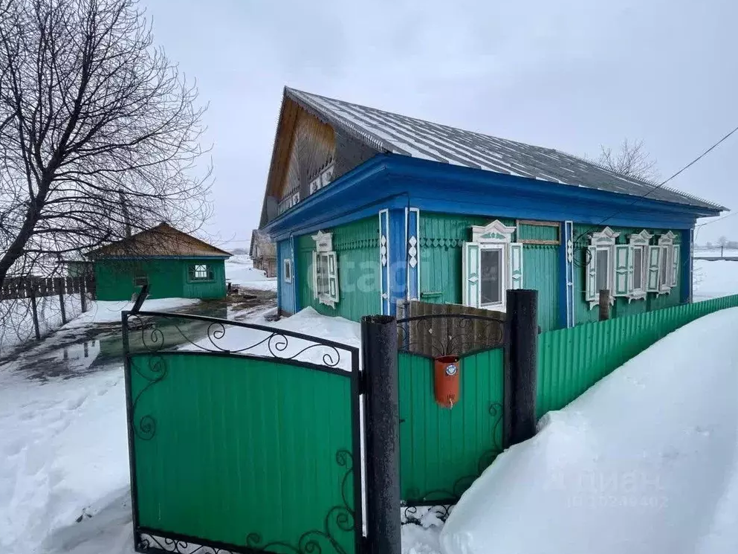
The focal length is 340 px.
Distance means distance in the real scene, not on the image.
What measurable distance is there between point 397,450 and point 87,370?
7.04m

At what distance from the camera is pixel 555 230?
24.1 ft

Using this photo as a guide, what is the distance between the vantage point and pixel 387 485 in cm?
210

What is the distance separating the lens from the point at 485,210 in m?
6.12

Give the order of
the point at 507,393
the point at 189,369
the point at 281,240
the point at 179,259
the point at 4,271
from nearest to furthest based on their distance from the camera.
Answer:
the point at 189,369 < the point at 507,393 < the point at 4,271 < the point at 281,240 < the point at 179,259

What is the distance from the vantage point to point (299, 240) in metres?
10.7

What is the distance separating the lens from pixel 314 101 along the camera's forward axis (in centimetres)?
782

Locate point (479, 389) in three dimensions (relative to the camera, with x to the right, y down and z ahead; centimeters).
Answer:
(90, 90, 275)

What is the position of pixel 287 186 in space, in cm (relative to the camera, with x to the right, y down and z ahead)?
(-304, -339, 1265)

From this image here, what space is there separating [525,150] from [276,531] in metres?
11.6

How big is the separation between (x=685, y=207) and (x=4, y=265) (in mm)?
14974

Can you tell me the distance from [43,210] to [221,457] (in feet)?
19.4

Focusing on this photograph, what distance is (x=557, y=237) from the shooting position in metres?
7.37

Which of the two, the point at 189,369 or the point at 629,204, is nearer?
the point at 189,369

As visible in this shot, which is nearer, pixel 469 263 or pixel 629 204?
pixel 469 263

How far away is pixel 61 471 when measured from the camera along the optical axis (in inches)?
135

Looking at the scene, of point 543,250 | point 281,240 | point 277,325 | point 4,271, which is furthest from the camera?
point 281,240

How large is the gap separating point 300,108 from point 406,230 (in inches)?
249

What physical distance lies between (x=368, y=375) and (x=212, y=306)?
15501 mm

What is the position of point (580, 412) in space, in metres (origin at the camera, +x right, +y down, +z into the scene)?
(2.00, 1.27, 3.21)

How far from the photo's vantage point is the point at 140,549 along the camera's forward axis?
2.44m

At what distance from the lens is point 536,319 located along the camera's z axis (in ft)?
8.98

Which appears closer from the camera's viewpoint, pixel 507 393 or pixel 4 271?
pixel 507 393
